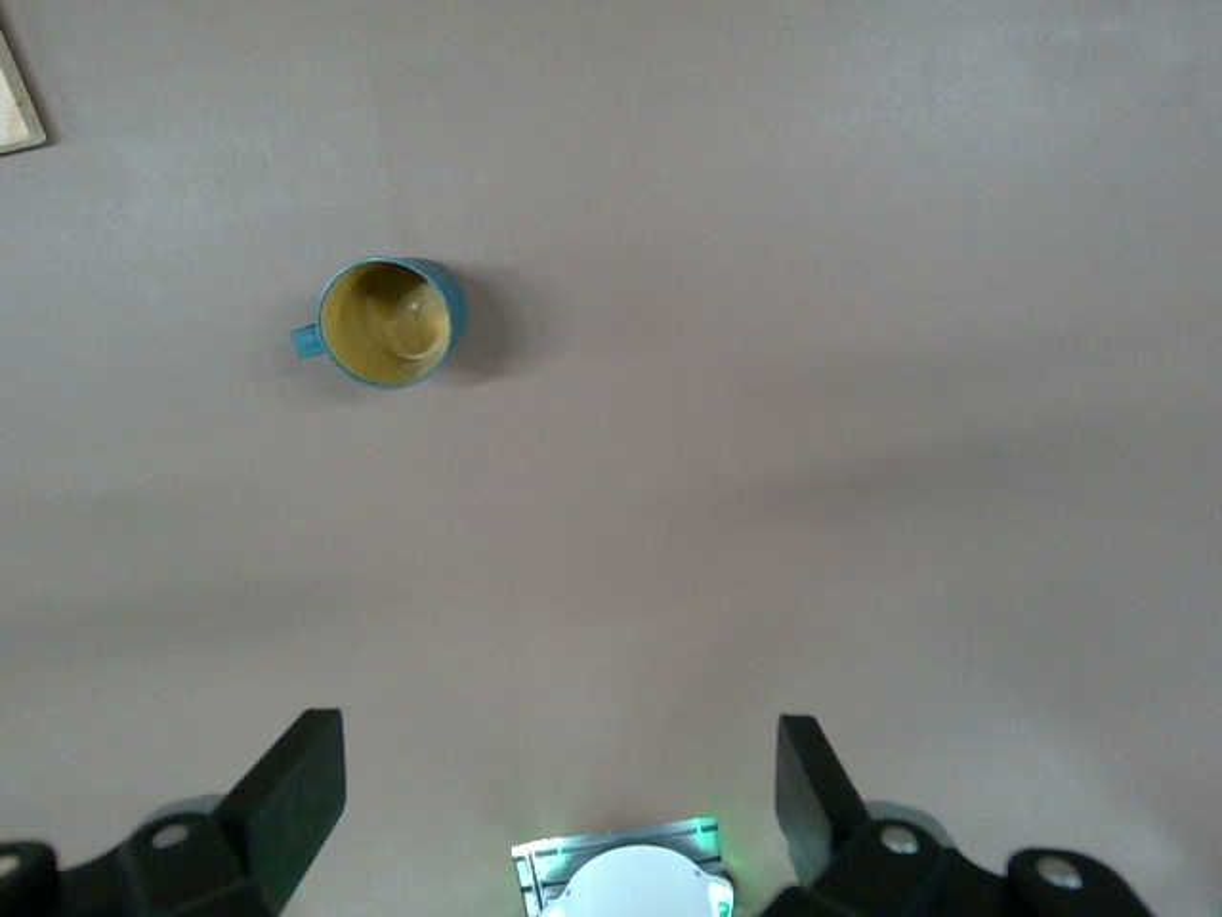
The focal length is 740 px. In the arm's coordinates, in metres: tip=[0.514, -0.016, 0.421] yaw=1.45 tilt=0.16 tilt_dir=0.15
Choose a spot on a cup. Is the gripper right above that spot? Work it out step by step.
Cup: pixel (392, 314)
Going straight down, the gripper lands at: (572, 395)
Offset right in the picture ~ -0.131 m
Offset up in the picture ~ 0.064 m
Picture right, in the arm's axes = (cos(yaw), sin(yaw)) = (cos(1.45), sin(1.45)) = (0.121, 0.993)
Picture up, in the arm's axes = (-sin(yaw), cos(yaw)) = (-0.993, 0.121)
Move = offset right * picture right + offset up * picture up = -0.131 * (0.121, 0.993) + 0.064 * (-0.993, 0.121) = (-0.079, -0.122) m
New position = tip + move = (0.514, -0.016) + (-0.079, -0.122) = (0.435, -0.138) m
Length of the move = sqrt((-0.079)**2 + (-0.122)**2) = 0.145 m
Lined up (within 0.02 m)? 0.145 >= 0.02, so no
